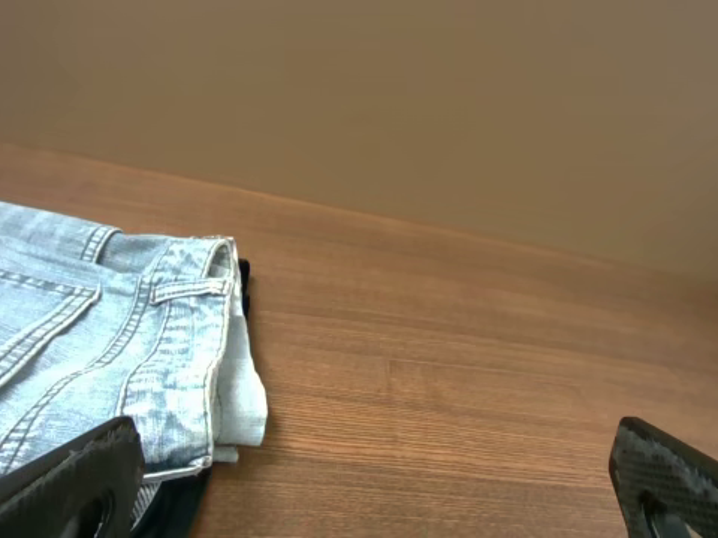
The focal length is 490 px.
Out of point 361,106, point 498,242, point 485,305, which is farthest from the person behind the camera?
point 498,242

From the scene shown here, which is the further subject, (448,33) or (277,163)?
(277,163)

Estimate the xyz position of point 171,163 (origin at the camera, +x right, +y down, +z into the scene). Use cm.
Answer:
(-22.1, -12.5, 58.3)

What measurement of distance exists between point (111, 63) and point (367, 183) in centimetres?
30.5

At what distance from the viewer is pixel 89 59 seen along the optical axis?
521mm

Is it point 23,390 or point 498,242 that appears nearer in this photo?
point 23,390

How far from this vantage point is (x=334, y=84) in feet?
1.765

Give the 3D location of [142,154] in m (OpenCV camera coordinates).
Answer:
(-0.252, -0.134, 0.577)

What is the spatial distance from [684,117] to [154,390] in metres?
0.635

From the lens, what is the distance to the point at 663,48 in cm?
52.0

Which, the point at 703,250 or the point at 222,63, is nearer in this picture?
the point at 222,63

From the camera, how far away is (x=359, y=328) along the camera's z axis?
0.411 metres

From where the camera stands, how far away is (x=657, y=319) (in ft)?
1.795

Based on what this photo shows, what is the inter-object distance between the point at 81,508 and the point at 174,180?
0.546 metres

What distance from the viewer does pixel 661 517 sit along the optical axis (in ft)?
0.260

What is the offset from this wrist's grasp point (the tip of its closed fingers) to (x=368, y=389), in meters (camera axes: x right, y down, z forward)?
(0.004, 0.053, 0.257)

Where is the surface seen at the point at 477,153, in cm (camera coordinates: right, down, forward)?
(14.4, -14.0, 58.2)

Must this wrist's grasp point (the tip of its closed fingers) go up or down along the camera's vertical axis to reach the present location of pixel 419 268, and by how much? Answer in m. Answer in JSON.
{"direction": "up", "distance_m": 0.035}

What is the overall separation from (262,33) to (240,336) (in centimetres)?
34.6

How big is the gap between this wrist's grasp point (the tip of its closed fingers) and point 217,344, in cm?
21.0

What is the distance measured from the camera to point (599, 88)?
54.3cm

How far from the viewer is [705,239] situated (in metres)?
0.653

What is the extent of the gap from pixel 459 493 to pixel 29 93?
587mm

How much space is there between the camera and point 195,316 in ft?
0.993

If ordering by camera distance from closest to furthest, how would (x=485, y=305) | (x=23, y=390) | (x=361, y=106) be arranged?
(x=23, y=390)
(x=485, y=305)
(x=361, y=106)

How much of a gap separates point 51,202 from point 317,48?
0.307 meters

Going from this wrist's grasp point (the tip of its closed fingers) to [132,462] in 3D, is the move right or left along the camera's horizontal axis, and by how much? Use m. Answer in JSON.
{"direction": "left", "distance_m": 0.047}
